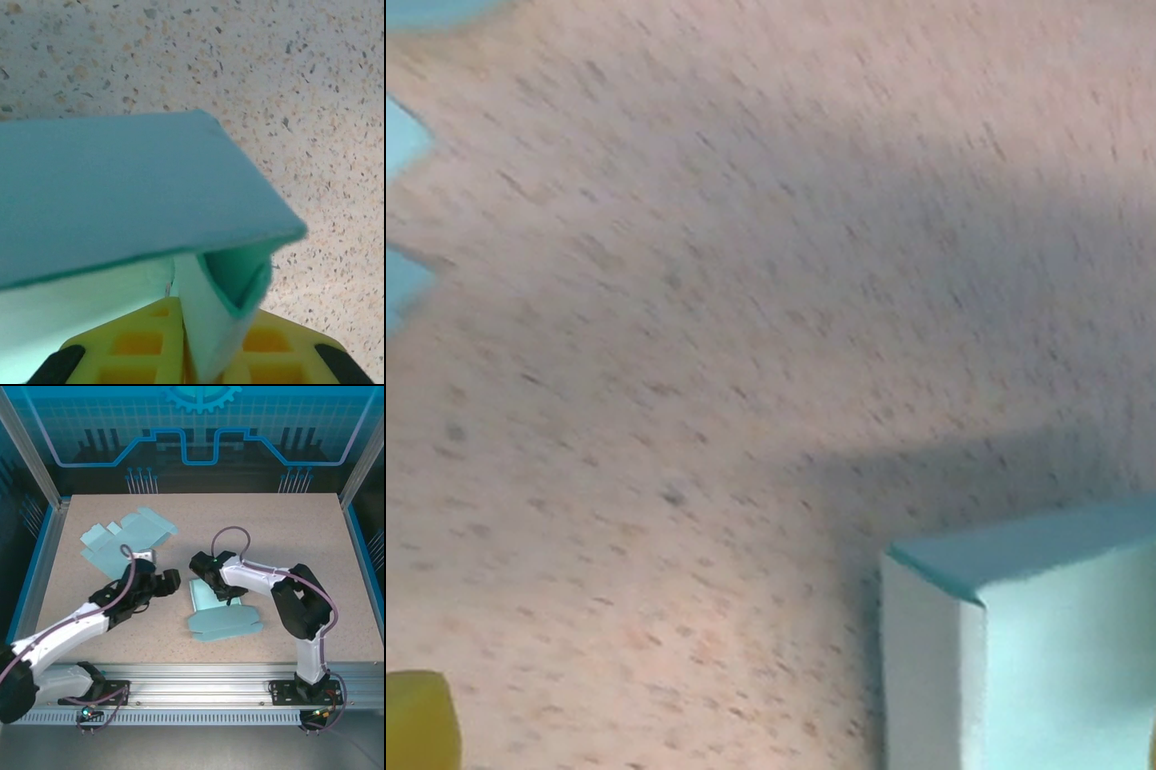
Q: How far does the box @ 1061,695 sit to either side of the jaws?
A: right 7.7 cm
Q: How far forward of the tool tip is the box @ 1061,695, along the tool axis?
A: 12.4 cm
